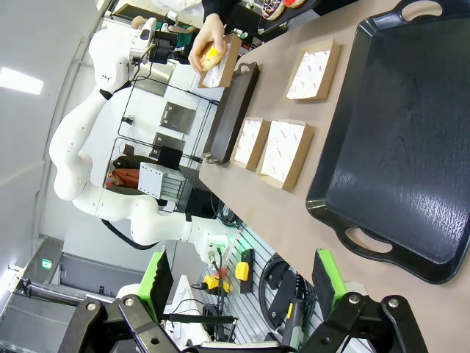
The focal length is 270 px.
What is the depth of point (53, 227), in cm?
364.4
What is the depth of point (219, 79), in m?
0.59
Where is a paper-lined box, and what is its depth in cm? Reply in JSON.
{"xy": [250, 143], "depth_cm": 74.0}
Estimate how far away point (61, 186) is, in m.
0.71
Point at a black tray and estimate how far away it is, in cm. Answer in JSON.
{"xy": [392, 176], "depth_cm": 32.6}
